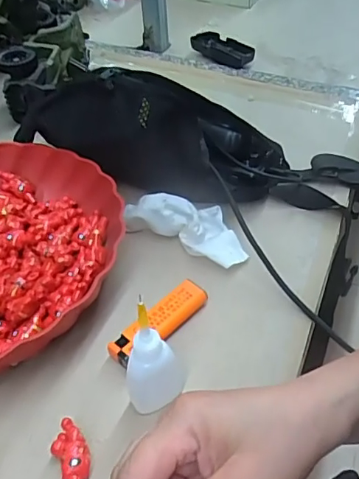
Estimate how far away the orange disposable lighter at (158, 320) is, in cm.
35.7
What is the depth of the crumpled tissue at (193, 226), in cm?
42.8
